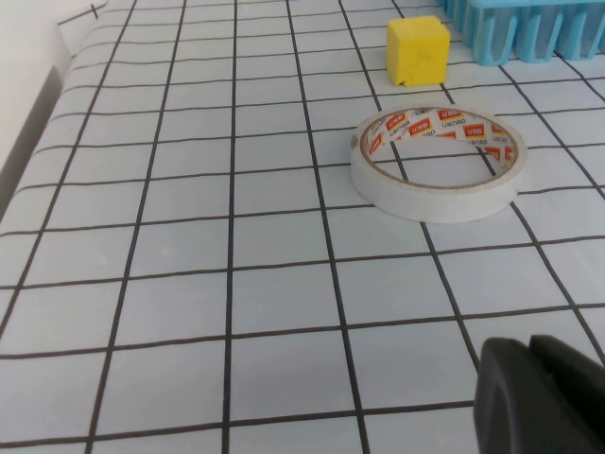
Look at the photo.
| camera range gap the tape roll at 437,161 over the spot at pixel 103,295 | 0.076 m |
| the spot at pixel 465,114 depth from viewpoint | 0.352 m |
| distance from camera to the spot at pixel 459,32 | 0.495 m |
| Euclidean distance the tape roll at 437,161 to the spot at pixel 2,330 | 0.246 m |
